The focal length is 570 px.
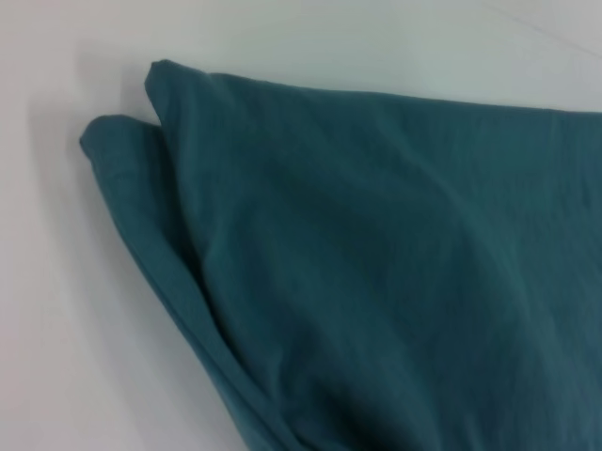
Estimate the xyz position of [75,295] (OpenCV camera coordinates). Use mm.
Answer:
(-70, 22, 185)

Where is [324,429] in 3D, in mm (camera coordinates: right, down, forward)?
(10, 72, 204)

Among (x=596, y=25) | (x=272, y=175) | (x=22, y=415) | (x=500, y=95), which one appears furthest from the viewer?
(x=596, y=25)

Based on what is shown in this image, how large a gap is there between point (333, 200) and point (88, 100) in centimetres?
9.8

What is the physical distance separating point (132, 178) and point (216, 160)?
3.1 cm

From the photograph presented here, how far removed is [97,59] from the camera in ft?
0.714

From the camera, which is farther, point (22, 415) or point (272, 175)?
point (272, 175)

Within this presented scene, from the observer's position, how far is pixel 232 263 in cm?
20.3

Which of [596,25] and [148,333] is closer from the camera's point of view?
[148,333]

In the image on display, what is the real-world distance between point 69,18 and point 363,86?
0.138 m

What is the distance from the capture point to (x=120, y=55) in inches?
8.81

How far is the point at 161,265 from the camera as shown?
0.198 meters

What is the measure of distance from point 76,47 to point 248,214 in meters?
0.090

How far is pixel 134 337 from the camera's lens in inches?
7.45

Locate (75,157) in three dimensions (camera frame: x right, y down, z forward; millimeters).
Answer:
(-76, -25, 200)

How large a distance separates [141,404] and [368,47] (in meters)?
0.209

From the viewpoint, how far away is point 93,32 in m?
0.221

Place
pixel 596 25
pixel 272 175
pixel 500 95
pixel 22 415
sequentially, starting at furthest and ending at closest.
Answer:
pixel 596 25
pixel 500 95
pixel 272 175
pixel 22 415

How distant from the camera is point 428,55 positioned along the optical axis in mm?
324

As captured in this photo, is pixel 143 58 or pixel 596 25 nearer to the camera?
pixel 143 58

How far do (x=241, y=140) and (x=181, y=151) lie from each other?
0.076 ft

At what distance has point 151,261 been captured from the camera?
0.647 ft

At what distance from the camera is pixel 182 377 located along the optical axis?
0.633 feet
